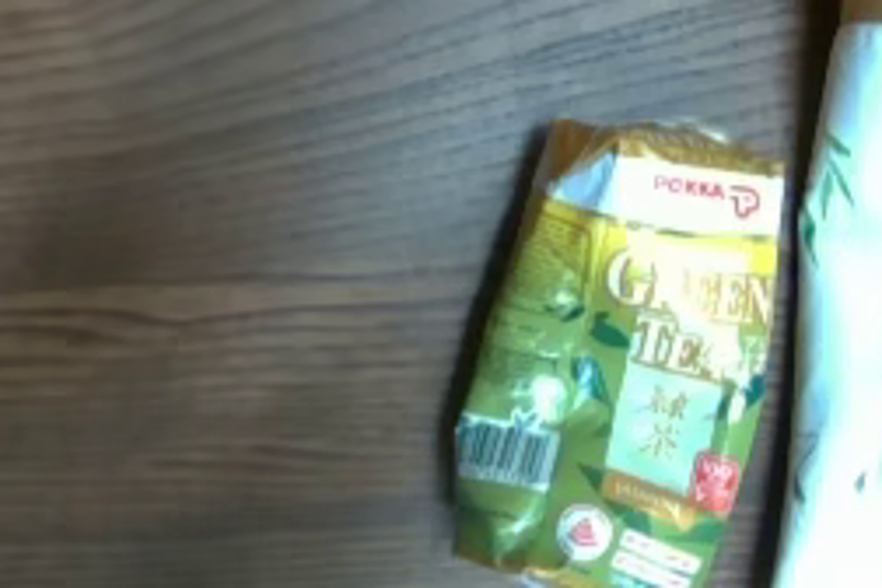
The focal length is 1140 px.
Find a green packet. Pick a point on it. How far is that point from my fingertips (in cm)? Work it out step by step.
Where the fingertips would meet: at (282, 540), depth ≈ 9.5 cm
Green packet: at (607, 428), depth ≈ 31.6 cm
Forward = object depth − fingertip depth = 31.6 − 9.5 = 22.1 cm
Right of the fingertips ≈ 8.8 cm
Down from the fingertips ≈ 4.7 cm
Total distance = √(forward² + right² + down²) = √(22.1² + 8.8² + 4.7²) = 24.2 cm
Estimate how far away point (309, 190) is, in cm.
35.5
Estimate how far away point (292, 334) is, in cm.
35.3
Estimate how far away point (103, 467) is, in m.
0.35
